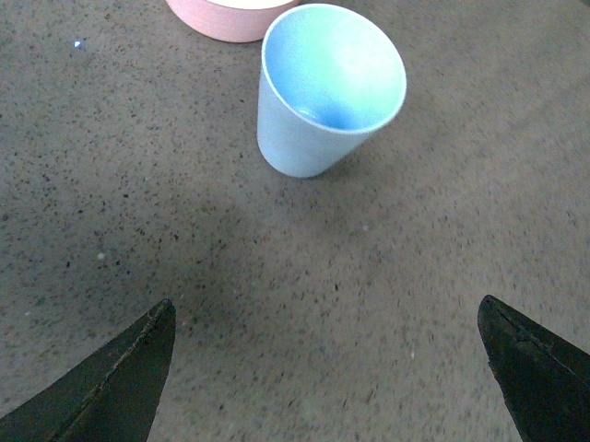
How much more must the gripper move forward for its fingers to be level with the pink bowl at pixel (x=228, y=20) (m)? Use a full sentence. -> The approach depth from the fingertips to the pink bowl at pixel (x=228, y=20) is about 0.205 m.
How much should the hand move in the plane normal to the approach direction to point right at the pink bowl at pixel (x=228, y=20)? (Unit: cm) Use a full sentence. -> To line the gripper up with the pink bowl at pixel (x=228, y=20) in its own frame, it should move 5.4 cm to the left and 6.6 cm up.
